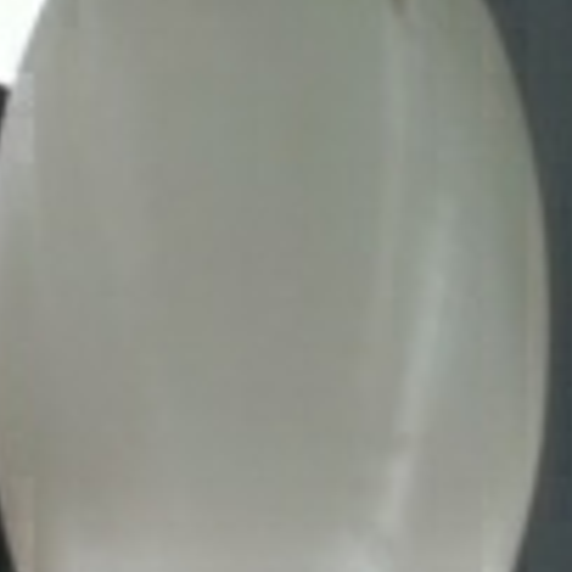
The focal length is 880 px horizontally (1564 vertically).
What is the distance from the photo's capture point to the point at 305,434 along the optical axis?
0.078 metres

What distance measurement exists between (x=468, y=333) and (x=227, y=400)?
0.023 meters

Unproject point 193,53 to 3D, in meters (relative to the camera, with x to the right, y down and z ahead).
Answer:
(-0.008, -0.012, 0.079)

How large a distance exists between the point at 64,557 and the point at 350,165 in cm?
3.4

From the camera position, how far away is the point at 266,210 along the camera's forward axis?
0.258ft

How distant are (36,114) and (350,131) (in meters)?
0.031

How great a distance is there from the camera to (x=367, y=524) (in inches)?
3.14

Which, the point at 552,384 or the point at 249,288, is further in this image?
the point at 552,384

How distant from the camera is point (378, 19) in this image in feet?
0.269

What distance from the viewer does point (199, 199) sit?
7.9cm

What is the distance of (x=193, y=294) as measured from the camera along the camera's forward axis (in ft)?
0.257

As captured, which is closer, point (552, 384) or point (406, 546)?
point (406, 546)

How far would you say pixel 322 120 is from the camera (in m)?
0.079

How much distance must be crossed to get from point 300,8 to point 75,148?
0.073ft

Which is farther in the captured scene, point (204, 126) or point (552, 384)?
point (552, 384)

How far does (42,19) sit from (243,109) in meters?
0.025

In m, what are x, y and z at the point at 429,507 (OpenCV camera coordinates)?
(0.013, 0.011, 0.082)

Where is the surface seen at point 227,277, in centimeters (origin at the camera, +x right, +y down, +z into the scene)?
(-0.5, 0.0, 7.8)

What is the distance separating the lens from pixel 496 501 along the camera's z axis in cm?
8.6

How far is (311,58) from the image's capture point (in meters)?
0.080
